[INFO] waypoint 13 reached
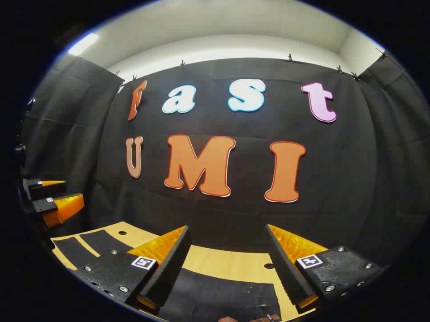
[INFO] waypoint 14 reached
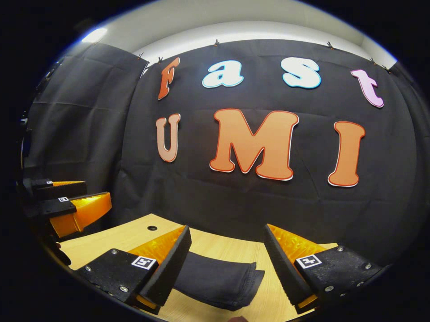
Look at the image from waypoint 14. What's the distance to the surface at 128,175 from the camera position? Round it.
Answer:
Somewhere near 83 cm.
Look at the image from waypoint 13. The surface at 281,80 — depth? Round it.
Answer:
56 cm from the camera.
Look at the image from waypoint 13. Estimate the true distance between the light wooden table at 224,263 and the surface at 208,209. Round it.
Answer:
I get 32 cm.
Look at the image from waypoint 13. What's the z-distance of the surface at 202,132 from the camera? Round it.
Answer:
Roughly 64 cm from the viewpoint.
